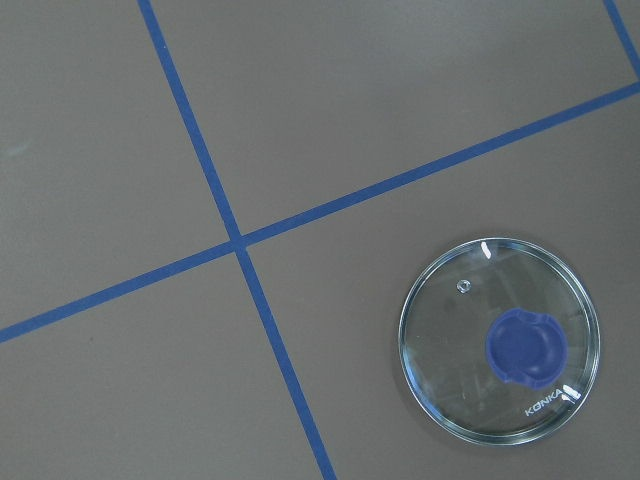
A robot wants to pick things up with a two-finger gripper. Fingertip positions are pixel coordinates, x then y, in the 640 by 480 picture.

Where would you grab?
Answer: [[497, 390], [521, 295]]

